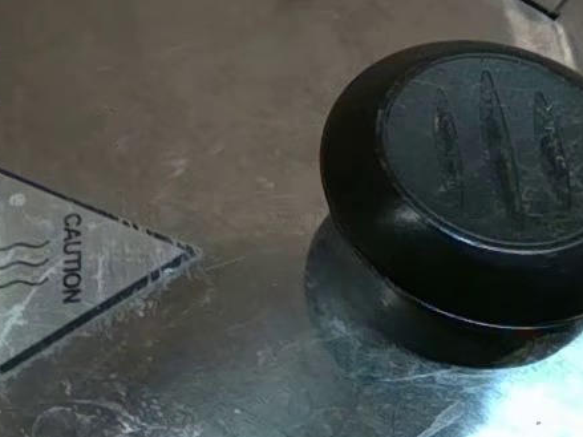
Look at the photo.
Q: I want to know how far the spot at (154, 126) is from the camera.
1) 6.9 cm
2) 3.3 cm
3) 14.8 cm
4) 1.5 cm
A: 3
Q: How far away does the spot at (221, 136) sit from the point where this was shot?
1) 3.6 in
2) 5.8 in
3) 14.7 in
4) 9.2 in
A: 2
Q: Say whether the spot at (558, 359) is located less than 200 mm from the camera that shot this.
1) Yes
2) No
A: 1
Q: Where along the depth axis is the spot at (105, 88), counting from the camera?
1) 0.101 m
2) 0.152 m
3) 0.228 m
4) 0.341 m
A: 2
